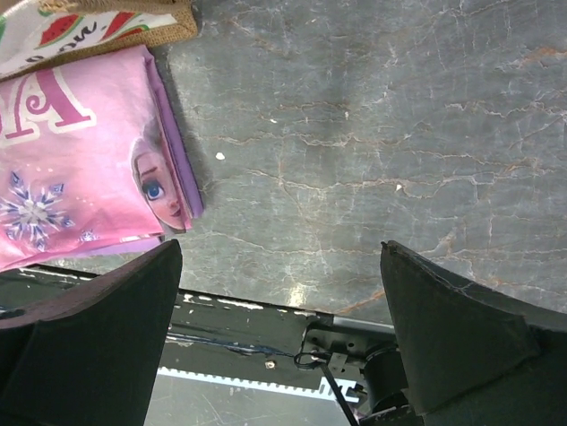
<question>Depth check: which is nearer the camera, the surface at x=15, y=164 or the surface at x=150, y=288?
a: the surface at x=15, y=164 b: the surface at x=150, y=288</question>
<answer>b</answer>
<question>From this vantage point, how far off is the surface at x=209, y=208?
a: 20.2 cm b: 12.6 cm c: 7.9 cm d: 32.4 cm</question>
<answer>d</answer>
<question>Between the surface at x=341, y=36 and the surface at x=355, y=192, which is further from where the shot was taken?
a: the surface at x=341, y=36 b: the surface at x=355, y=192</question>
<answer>b</answer>
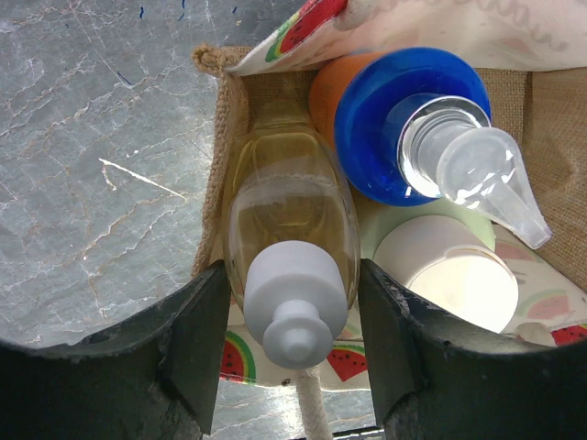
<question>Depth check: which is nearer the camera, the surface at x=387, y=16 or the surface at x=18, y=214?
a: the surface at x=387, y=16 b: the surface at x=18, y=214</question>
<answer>a</answer>
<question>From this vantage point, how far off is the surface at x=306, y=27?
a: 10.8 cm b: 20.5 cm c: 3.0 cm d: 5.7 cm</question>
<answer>a</answer>
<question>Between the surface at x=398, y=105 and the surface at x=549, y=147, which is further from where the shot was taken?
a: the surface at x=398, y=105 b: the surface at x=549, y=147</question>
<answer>b</answer>
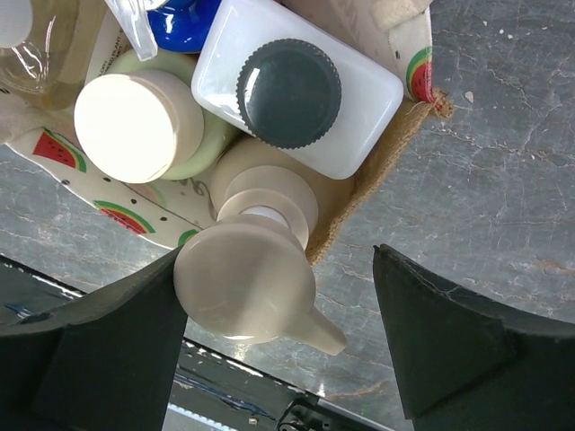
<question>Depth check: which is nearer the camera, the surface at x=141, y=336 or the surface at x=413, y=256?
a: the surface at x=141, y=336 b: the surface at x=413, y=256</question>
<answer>a</answer>
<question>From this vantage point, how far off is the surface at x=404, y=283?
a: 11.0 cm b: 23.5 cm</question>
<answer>a</answer>
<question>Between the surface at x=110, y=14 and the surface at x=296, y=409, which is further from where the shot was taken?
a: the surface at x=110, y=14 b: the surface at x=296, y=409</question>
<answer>b</answer>
